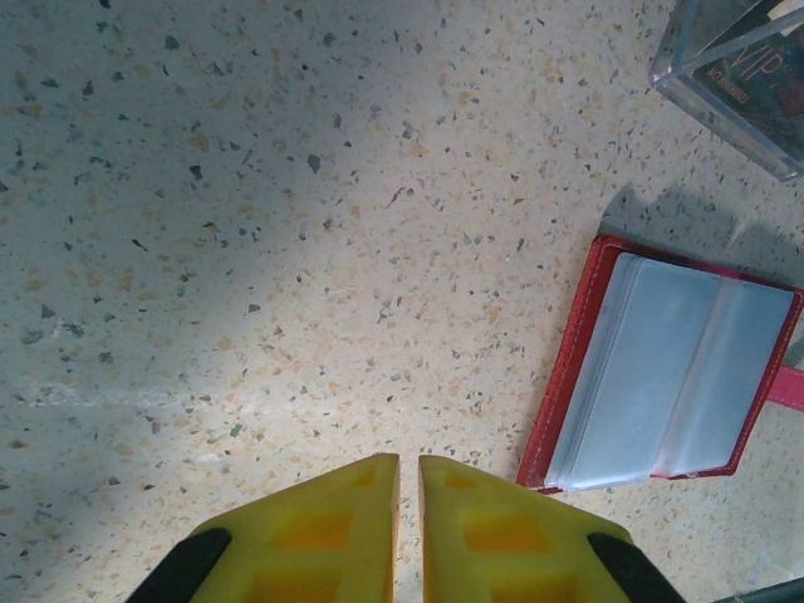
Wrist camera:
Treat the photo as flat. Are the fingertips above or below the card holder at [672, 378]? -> The fingertips appear below the card holder at [672, 378] in the photo.
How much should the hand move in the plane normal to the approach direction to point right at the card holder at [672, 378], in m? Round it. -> To center the card holder at [672, 378] on the tool axis, the gripper moves 0.11m to the right and 0.05m down.
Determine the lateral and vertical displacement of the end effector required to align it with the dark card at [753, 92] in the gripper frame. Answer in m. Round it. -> The in-plane displacement from the gripper axis to the dark card at [753, 92] amounts to 0.12m to the right and 0.06m up.
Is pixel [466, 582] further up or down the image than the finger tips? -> Pixel [466, 582] is further down in the image.
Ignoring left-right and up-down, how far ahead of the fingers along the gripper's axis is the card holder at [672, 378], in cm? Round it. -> About 10cm along the axis.
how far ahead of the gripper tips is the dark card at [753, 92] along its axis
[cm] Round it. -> The dark card at [753, 92]: 12cm.
